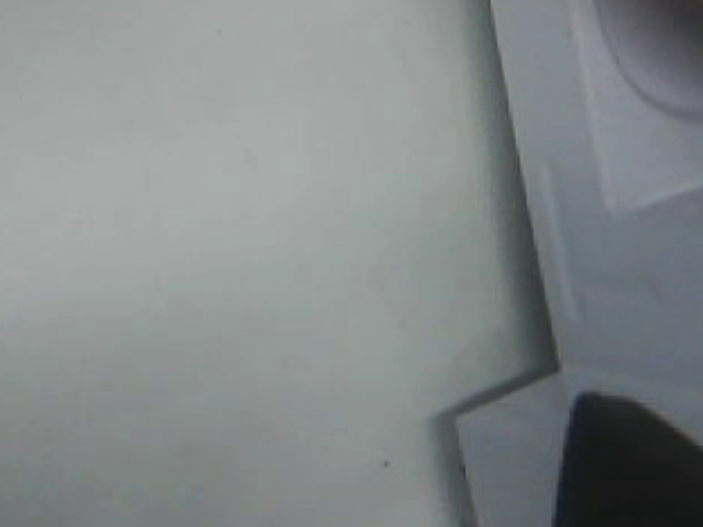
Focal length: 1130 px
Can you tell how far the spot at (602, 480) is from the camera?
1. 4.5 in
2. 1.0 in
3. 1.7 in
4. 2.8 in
1. 4.5 in
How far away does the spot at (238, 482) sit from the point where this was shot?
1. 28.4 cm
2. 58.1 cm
1. 28.4 cm
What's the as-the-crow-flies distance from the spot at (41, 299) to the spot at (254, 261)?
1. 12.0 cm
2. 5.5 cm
2. 5.5 cm
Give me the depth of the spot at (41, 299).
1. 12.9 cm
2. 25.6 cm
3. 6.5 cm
2. 25.6 cm
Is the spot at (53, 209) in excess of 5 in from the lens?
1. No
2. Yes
2. Yes
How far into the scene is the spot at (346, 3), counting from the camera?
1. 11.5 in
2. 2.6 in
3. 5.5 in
1. 11.5 in
